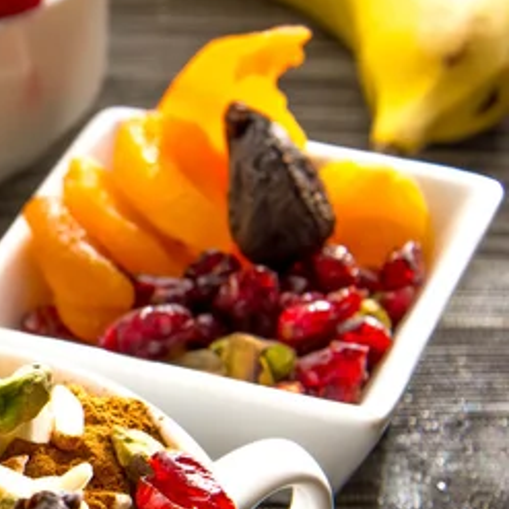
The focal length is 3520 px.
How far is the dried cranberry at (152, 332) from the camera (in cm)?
76.3
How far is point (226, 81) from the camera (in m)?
0.810
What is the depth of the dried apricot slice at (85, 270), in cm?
77.8
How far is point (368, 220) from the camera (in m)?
0.799
